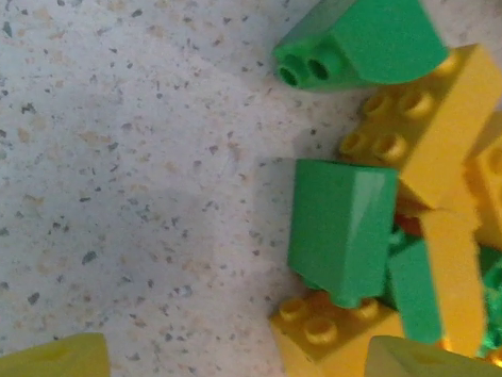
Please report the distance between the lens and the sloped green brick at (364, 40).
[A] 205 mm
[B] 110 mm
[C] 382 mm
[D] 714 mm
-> B
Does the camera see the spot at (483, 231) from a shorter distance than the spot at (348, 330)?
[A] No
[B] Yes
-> A
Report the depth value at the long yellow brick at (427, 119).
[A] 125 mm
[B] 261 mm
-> A
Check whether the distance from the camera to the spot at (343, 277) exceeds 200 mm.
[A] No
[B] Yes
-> A
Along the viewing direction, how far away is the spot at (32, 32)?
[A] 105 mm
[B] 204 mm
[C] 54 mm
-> A
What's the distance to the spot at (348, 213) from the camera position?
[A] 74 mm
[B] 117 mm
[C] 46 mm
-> B
